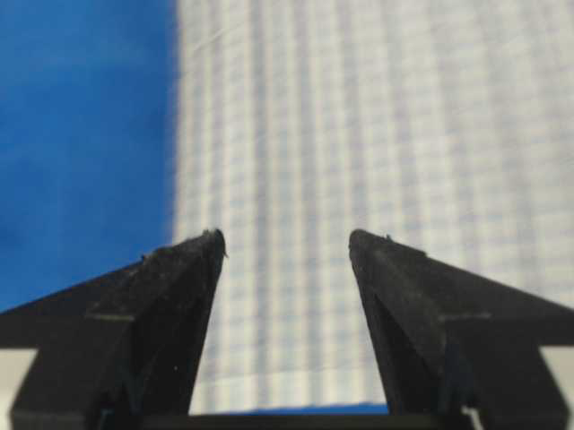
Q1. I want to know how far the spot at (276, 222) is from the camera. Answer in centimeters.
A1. 33.1 centimeters.

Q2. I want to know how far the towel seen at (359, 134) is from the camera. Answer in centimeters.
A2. 33.9 centimeters.

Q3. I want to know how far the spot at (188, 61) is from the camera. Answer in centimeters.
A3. 38.1 centimeters.

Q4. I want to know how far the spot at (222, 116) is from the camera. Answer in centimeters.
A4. 36.1 centimeters.

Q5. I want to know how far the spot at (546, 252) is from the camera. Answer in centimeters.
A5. 29.9 centimeters.

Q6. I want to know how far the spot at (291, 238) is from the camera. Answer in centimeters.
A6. 32.6 centimeters.

